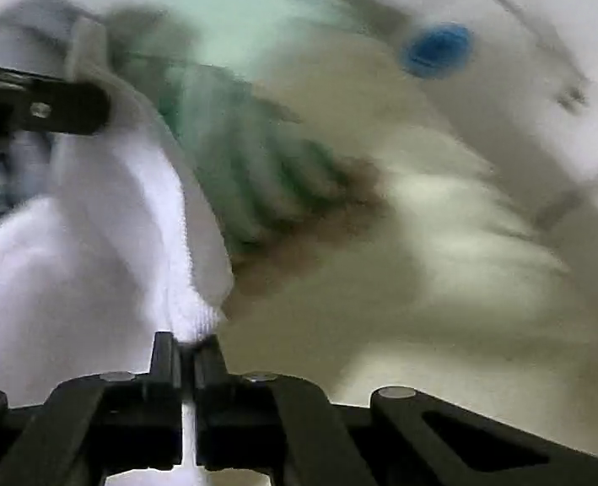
What's the depth to the surface at [571, 334]?
Answer:
~18.9 cm
Let me know the depth of the surface at [54, 483].
Answer:
~6.4 cm
Between the surface at [464, 395] and the surface at [200, 103], what's closest to the camera?
Answer:
the surface at [464, 395]
For the surface at [328, 118] and the surface at [471, 55], whose distance to the camera is larger?
Answer:
the surface at [471, 55]
